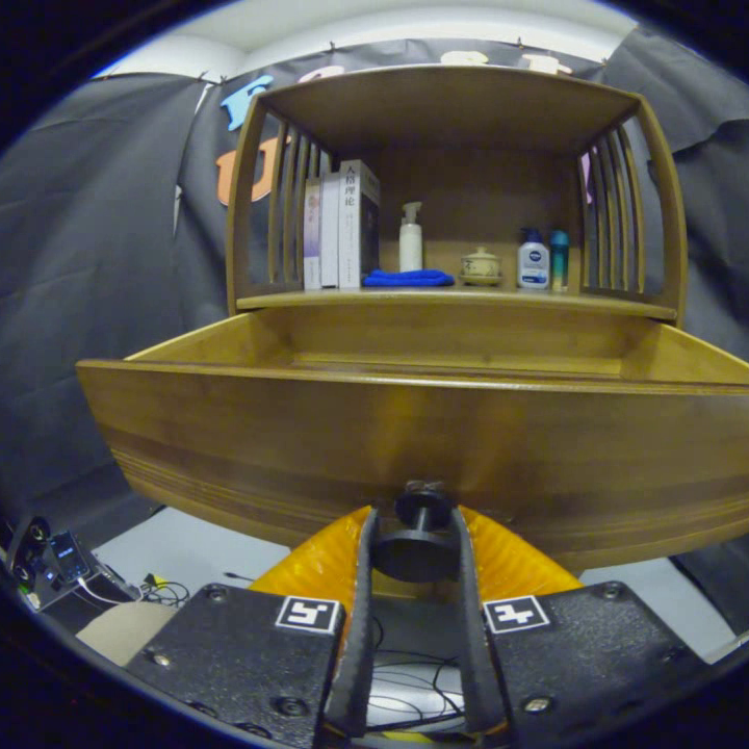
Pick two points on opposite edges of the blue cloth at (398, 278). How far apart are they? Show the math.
True size ≈ 15.1 cm
Edge pixels: (364, 278), (453, 278)
Size in the image = 453 − 364 = 89 px
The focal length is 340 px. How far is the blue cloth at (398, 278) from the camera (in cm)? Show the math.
Distance = focal length × true size ÷ size in the image = 340 × 15.1 ÷ 89 = 57.7 cm
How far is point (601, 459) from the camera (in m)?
0.126
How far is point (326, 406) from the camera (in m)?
0.133
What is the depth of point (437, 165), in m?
0.566
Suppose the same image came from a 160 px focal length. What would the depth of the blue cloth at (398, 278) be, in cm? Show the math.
Distance = focal length × true size ÷ size in the image = 160 × 15.1 ÷ 89 = 27.1 cm
